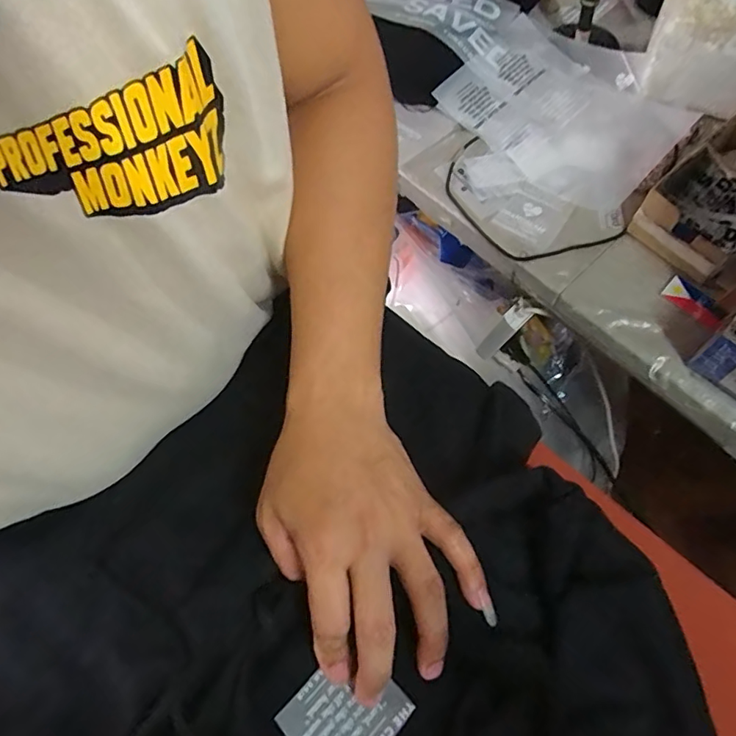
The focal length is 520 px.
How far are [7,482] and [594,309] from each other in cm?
49.6

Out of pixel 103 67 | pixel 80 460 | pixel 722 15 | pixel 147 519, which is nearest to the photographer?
pixel 103 67

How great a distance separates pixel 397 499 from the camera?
294 mm

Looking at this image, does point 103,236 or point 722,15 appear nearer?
point 103,236

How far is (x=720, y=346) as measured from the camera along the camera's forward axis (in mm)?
429

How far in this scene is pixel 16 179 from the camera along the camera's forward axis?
175 millimetres

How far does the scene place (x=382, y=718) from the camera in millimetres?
288

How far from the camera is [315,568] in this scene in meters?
0.28

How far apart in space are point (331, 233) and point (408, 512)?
0.17m

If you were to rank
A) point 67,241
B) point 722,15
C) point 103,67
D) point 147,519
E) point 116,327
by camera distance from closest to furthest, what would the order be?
point 103,67 → point 67,241 → point 116,327 → point 147,519 → point 722,15

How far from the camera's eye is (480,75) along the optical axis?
2.149 feet

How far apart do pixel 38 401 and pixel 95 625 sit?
0.518 feet

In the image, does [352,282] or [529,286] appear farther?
[529,286]

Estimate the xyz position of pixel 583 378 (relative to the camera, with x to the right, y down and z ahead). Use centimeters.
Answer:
(32.9, 1.5, 76.8)

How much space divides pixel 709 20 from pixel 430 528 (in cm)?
63.4

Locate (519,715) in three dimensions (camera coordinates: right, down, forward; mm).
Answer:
(79, 179, 276)

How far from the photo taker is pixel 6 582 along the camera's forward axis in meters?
0.36

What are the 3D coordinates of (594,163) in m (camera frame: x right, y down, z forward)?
(0.278, -0.251, 0.602)

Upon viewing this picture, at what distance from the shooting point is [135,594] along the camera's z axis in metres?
0.33

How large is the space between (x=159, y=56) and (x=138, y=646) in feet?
1.01

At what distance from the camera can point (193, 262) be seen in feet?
0.86

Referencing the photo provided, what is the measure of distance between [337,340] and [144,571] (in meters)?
0.19
